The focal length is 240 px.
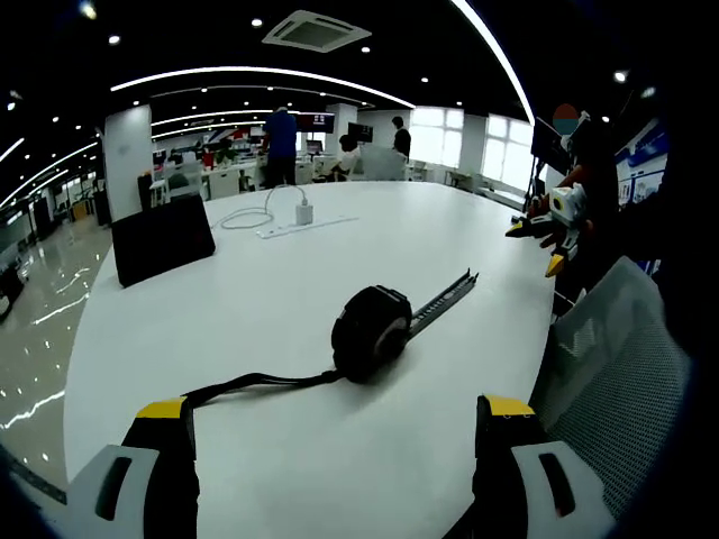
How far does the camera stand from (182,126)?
4.214m

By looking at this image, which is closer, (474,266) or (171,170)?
(474,266)

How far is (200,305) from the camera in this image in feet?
1.044

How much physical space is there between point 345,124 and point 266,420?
7414 millimetres

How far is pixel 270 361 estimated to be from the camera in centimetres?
25.0

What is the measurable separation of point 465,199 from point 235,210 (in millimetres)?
1310

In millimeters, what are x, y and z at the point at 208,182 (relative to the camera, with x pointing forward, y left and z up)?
(2708, 1899, 1409)

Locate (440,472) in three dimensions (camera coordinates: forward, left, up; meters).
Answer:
(0.148, -0.083, -0.164)

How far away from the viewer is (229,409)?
192 millimetres

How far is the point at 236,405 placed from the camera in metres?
0.197

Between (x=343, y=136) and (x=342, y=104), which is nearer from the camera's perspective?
(x=343, y=136)

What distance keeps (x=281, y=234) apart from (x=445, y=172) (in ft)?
19.269

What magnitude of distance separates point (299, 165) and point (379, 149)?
2.231 meters

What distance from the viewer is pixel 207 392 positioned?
193 millimetres

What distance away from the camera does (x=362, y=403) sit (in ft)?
0.701

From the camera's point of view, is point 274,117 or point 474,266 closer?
point 474,266

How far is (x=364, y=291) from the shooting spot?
221mm

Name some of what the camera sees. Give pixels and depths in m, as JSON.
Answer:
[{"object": "black case", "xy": [164, 241], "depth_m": 0.390}]
